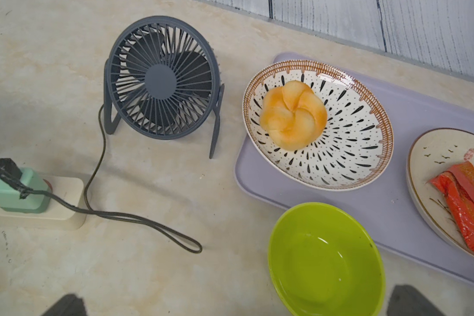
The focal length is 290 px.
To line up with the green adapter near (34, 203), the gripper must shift left.
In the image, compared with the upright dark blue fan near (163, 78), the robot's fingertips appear lower.
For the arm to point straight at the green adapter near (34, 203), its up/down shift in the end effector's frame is 93 mm down.
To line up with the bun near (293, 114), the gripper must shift right.
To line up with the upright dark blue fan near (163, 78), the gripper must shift left.
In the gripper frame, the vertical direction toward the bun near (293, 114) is down.
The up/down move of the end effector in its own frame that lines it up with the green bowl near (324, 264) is 166 mm down.
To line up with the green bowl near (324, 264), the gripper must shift right.
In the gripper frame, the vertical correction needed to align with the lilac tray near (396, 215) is 155 mm down.
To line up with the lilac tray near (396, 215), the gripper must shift right.
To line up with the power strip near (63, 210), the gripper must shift left.
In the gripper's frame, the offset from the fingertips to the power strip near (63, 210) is 167 mm left, 113 mm down and 171 mm forward.
